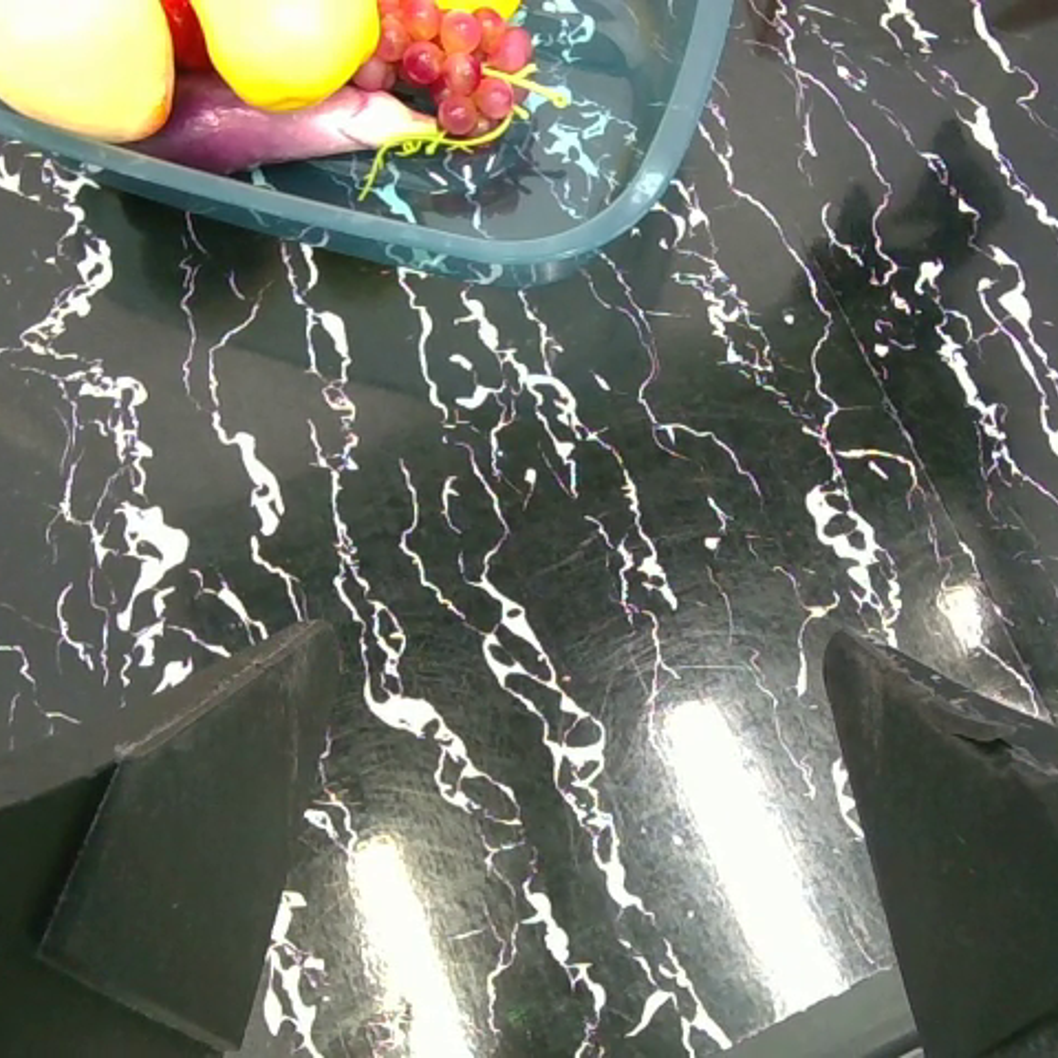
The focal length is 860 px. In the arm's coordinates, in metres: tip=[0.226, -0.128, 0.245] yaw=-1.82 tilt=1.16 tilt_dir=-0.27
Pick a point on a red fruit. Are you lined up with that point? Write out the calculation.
Red fruit: at (188, 42)
Going straight down, the gripper lands at: (554, 738)
Gap right in the image ≈ -0.177 m
Gap up in the image ≈ 0.301 m
Image right, in the arm's axes = (cos(yaw), sin(yaw)) = (cos(-1.82), sin(-1.82)) = (-0.247, -0.969)
Image up, in the arm's axes = (-sin(yaw), cos(yaw)) = (0.969, -0.247)
Move = gap right × image right + gap up × image up = -0.177 × (-0.247, -0.969) + 0.301 × (0.969, -0.247) = (0.335, 0.097) m
Target = tip + move = (0.226, -0.128) + (0.335, 0.097) = (0.561, -0.031) m
Length of the move = √(0.335² + 0.097²) = 0.349 m
Lined up (within 0.02 m)? 0.349 ≥ 0.02, so no
